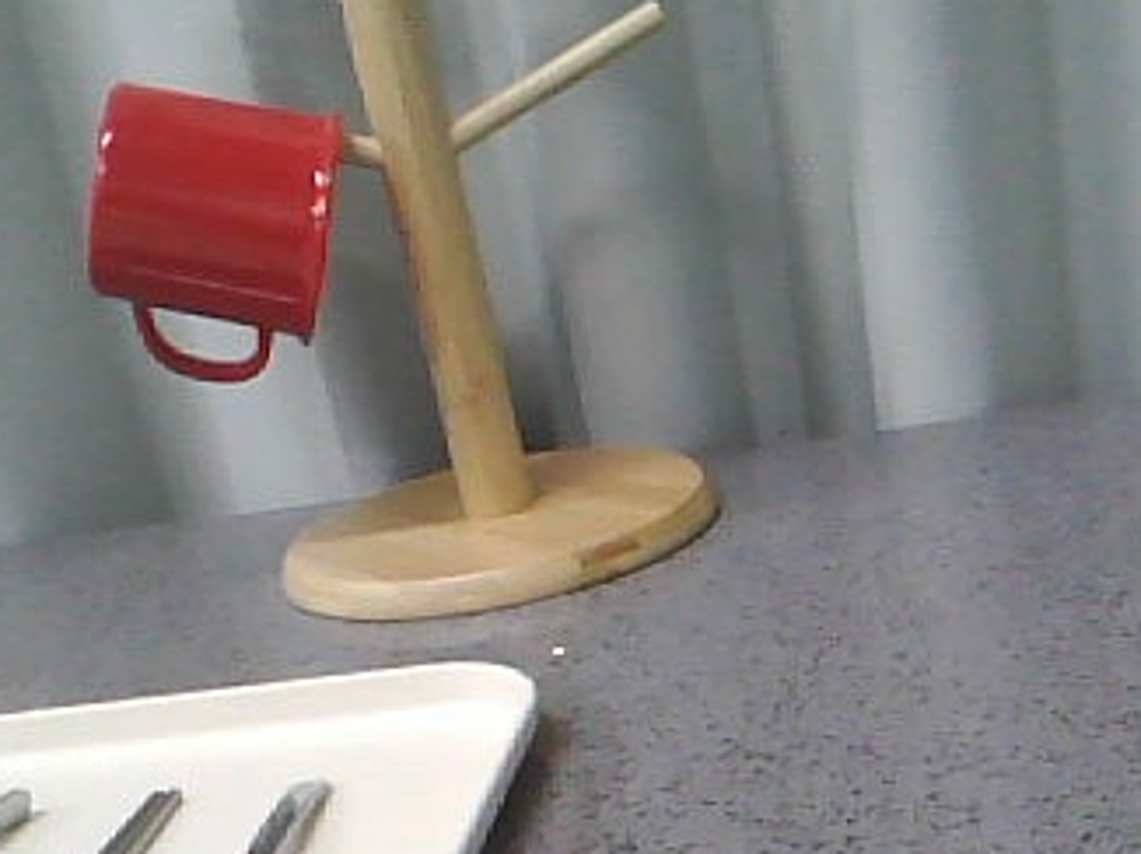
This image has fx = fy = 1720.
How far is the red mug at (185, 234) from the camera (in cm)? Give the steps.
Actual size ~ 6.8 cm
Edge pixels: (88, 222), (328, 252)
Size in the image = sqrt((328 - 88)**2 + (252 - 222)**2) = 242 px
Distance = focal length * actual size / size in the image = 1720 * 6.8 / 242 = 48.3 cm
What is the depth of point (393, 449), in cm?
68.4
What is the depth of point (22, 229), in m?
0.677
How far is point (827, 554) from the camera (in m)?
0.532
